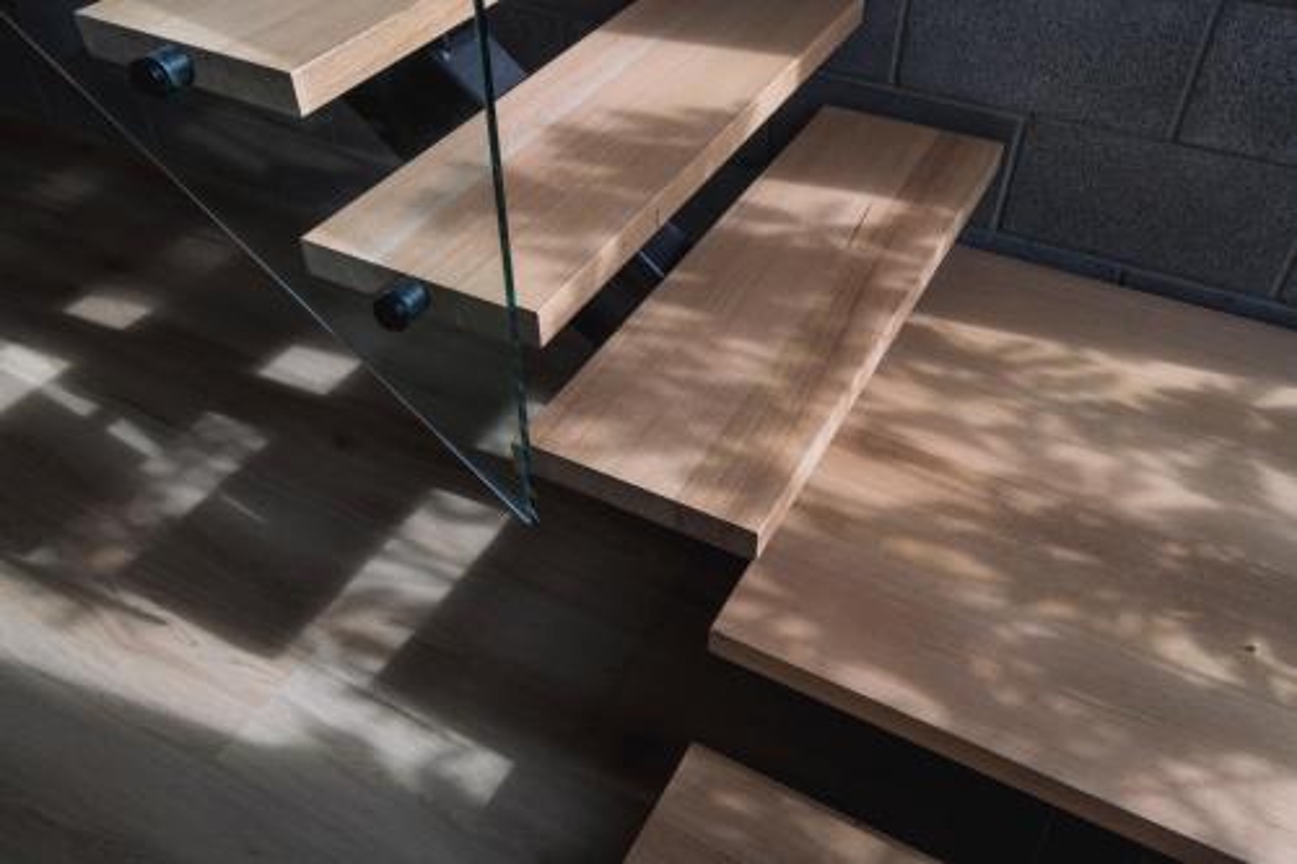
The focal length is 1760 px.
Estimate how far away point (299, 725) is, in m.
2.59
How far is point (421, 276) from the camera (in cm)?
207.2
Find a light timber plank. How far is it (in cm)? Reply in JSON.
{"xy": [769, 333], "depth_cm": 238.2}
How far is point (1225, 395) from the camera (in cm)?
251.2
